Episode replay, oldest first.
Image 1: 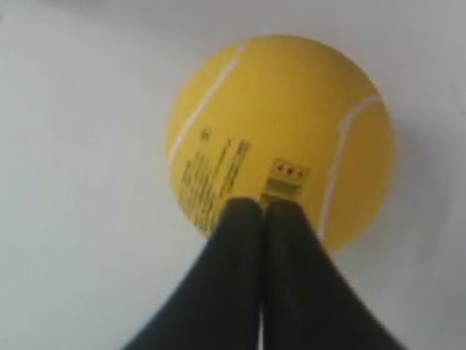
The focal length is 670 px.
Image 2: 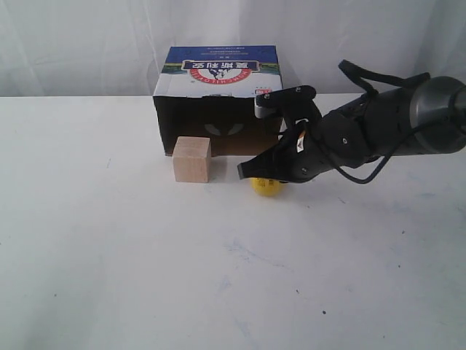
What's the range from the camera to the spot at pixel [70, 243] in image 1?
20.6 cm
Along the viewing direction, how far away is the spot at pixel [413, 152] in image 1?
20.5 cm
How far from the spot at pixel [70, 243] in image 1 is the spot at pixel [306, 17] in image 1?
10.3 cm
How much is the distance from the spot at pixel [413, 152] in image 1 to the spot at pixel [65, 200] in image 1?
10.7 cm
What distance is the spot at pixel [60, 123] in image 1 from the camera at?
21.5 cm
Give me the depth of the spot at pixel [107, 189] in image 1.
20.9 cm
